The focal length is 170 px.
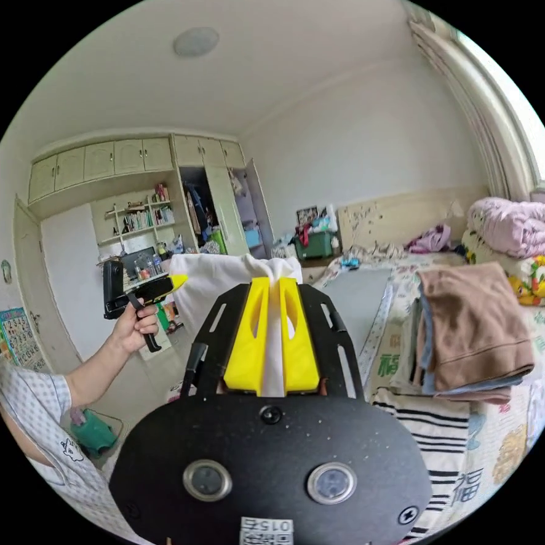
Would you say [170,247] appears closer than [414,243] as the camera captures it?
No

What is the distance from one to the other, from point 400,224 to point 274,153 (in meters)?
2.55

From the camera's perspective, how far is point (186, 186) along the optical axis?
264.1 centimetres

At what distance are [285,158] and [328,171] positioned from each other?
0.88 metres

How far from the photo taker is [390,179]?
1.91 meters

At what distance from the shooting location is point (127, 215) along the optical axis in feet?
7.49

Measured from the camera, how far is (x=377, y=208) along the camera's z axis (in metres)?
2.14

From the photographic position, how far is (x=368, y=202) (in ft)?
7.27

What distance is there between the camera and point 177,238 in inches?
111.49

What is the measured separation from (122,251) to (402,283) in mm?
3736

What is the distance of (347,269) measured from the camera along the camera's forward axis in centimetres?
191.1

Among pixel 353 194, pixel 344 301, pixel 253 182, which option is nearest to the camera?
pixel 344 301

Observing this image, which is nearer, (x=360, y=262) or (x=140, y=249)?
(x=360, y=262)

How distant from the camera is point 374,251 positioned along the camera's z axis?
197.3 cm

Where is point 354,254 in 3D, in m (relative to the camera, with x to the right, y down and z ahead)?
(1.058, -0.235, 2.093)

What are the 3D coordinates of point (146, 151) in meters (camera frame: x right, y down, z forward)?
(-2.073, -2.021, 1.971)

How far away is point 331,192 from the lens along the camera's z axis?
100.06 inches

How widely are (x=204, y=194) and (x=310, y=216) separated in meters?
2.02

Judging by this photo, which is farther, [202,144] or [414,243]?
[202,144]

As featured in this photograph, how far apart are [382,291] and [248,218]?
3157mm

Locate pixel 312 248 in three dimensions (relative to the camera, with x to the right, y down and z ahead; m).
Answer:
(0.629, -0.373, 2.639)

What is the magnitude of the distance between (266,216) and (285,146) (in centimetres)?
144.1

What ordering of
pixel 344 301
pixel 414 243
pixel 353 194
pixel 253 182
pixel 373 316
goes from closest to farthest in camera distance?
pixel 373 316
pixel 344 301
pixel 414 243
pixel 353 194
pixel 253 182
